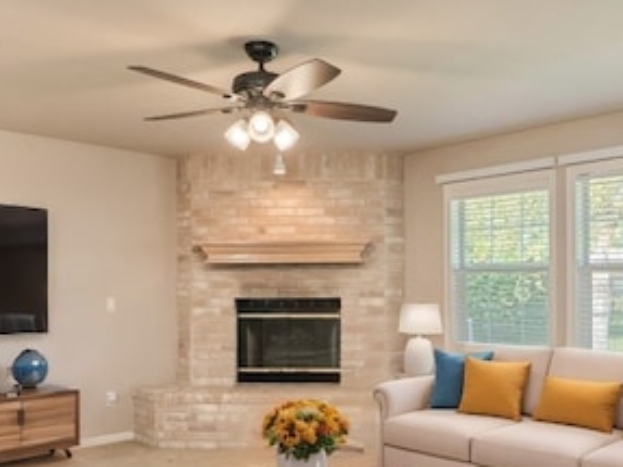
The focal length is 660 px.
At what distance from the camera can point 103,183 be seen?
6031mm

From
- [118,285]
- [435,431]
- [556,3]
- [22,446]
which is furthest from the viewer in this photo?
[118,285]

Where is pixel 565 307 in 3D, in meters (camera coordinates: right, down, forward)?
(1.93, 0.56, 4.80)

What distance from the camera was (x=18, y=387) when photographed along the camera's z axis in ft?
17.3

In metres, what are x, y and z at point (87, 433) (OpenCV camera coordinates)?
(-1.91, 1.75, 5.75)

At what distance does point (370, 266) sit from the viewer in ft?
19.6

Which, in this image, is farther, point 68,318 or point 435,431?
point 68,318

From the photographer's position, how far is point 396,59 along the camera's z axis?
364 centimetres

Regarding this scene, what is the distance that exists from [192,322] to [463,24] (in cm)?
398

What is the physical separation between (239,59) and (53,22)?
2.99 feet

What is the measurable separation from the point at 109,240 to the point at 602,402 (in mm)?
4313

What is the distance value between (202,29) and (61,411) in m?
3.36

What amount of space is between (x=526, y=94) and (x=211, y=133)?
2449 mm

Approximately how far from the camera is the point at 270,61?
3.61 metres

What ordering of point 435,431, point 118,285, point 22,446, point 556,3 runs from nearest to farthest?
point 556,3 → point 435,431 → point 22,446 → point 118,285

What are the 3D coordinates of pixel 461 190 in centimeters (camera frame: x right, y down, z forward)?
(130, -36, 560)

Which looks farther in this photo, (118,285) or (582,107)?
(118,285)

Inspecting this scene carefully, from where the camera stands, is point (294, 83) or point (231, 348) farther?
point (231, 348)

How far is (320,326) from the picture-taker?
6.08 m

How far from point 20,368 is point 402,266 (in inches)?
128

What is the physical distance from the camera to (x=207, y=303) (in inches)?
245

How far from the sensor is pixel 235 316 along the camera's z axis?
6.21m

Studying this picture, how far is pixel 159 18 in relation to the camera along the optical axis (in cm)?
317
